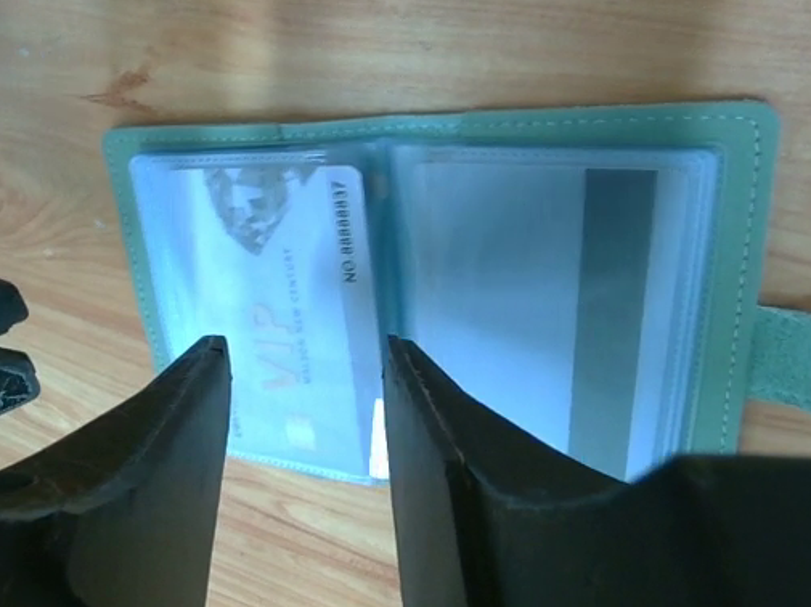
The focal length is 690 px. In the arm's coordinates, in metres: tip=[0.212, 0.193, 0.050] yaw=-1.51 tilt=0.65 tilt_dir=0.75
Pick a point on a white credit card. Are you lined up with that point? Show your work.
White credit card: at (257, 227)
Spot straight below the gripper: (329, 306)
Error right in the image ≈ -0.019 m
Error up in the image ≈ 0.018 m
Image right, in the arm's axes = (cos(yaw), sin(yaw)) = (cos(-1.51), sin(-1.51)) = (0.061, -0.998)
Image up, in the arm's axes = (-sin(yaw), cos(yaw)) = (0.998, 0.061)
Move = error right × image right + error up × image up = -0.019 × (0.061, -0.998) + 0.018 × (0.998, 0.061) = (0.017, 0.020) m
New position = tip + move = (0.212, 0.193) + (0.017, 0.020) = (0.229, 0.213) m
Distance to move = √(0.017² + 0.020²) = 0.026 m
Lined up (within 0.02 m)? 0.026 ≥ 0.02, so no
